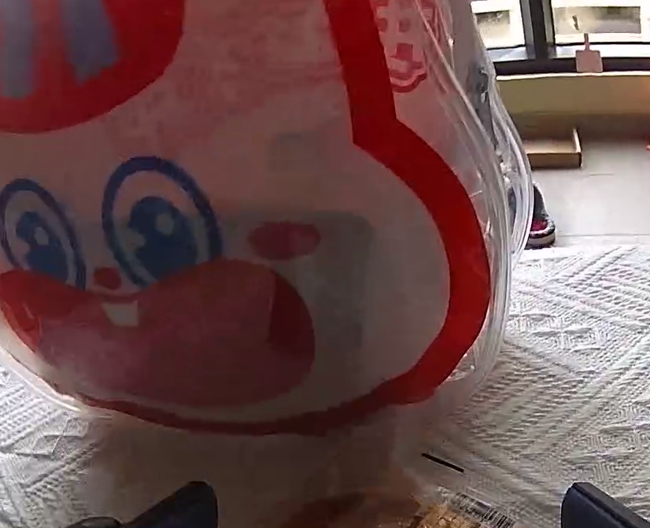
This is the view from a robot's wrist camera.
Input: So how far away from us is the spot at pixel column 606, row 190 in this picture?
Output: ~131.5 centimetres
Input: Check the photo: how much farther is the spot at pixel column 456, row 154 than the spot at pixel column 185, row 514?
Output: ~2.3 centimetres
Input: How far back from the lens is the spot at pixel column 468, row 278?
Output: ~14.1 centimetres
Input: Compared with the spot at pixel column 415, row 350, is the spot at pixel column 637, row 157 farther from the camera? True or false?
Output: true
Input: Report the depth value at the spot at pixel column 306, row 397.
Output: ~16.3 centimetres
